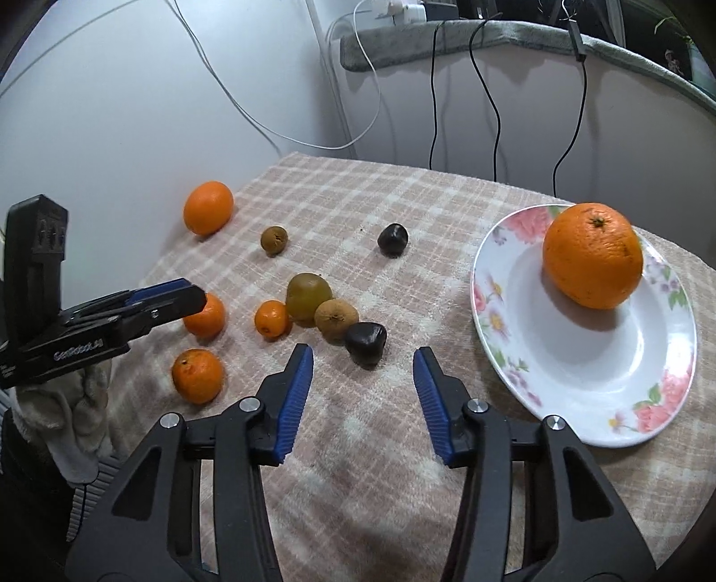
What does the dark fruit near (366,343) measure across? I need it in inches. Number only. 1.0
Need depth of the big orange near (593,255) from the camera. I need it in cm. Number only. 10.8
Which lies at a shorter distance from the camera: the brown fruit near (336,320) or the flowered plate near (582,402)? flowered plate
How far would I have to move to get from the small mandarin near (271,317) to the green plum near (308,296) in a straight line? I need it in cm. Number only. 2.9
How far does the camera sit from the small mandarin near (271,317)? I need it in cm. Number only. 17.7
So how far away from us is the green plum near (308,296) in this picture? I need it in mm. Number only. 179
